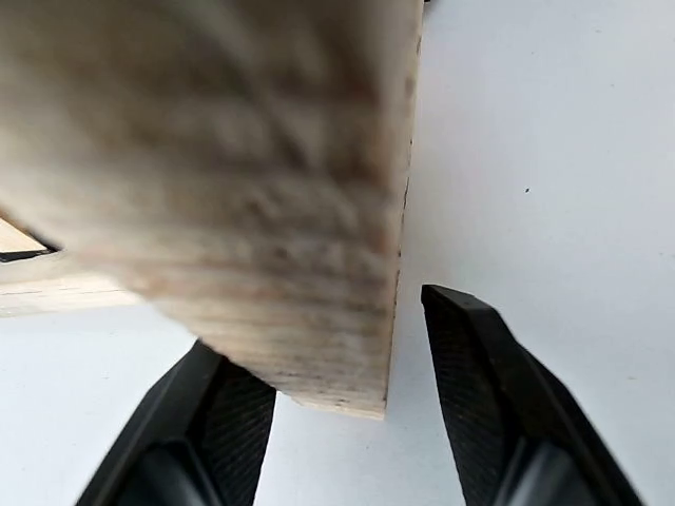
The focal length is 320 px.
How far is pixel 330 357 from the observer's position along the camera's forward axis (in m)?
0.069

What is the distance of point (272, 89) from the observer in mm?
37

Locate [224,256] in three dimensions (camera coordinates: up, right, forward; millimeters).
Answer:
(3, -21, 53)

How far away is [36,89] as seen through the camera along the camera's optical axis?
0.035 metres

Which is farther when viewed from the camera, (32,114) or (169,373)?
(169,373)

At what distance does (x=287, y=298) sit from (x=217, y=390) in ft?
0.072

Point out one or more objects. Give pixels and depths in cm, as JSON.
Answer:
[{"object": "board", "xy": [233, 180], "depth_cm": 4.3}]

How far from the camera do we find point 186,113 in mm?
38

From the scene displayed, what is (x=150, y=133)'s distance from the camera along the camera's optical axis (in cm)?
3.9

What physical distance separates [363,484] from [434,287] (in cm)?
5.9

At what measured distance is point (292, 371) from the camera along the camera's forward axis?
71 mm

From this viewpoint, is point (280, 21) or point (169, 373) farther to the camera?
point (169, 373)

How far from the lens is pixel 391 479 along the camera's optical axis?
0.295ft

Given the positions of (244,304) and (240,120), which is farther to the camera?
(244,304)

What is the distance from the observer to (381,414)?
3.79 inches

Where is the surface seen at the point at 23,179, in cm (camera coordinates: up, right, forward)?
(1.3, -4.4, 4.3)

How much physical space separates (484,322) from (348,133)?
1.86 inches

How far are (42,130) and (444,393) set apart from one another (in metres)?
0.084
